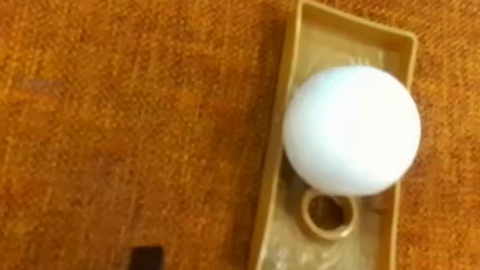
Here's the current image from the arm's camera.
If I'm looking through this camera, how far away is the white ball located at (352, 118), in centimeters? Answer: 17.8 centimeters
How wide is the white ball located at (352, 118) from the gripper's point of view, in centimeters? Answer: 3.7 centimeters
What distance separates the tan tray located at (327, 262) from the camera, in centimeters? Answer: 19.5 centimeters
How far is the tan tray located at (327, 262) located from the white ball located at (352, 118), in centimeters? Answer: 4.3 centimeters
